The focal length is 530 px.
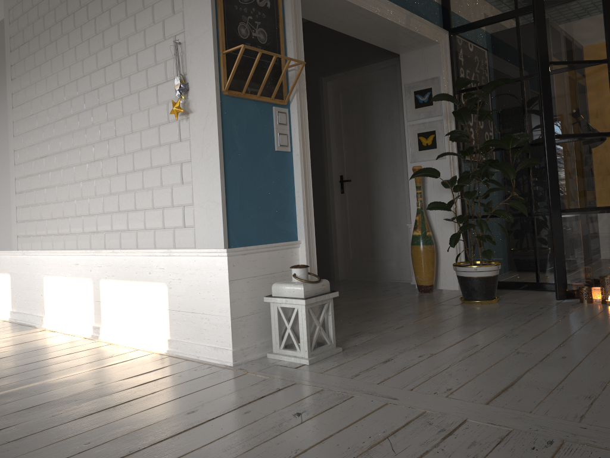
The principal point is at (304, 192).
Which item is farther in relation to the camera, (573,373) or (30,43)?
(30,43)

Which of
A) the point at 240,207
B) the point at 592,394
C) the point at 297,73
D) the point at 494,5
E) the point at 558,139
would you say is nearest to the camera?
the point at 592,394

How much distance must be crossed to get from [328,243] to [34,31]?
3.51 meters

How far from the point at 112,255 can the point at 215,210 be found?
110 cm

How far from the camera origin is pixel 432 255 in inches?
181

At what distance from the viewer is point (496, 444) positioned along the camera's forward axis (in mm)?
1630

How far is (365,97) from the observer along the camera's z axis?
5.76 meters

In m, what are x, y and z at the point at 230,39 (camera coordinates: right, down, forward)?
(-0.40, -0.83, 2.84)

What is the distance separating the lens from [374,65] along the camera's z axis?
18.3 feet

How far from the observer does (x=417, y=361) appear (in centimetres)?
257

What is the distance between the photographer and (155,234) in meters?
3.09

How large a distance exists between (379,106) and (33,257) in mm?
3603

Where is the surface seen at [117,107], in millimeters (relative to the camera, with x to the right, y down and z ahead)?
(-1198, -543, 3361)

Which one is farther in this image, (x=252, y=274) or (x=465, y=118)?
(x=465, y=118)

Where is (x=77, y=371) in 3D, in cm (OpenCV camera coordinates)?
(-119, 93, 277)

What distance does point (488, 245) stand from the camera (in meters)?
4.67

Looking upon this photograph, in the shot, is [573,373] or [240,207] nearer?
[573,373]

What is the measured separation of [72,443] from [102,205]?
1.91m

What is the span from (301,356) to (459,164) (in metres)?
2.80

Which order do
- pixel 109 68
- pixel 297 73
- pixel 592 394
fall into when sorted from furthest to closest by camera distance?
pixel 109 68
pixel 297 73
pixel 592 394

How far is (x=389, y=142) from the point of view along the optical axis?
557 cm

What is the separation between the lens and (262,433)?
1822 millimetres

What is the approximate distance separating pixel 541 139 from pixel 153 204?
3.16 metres
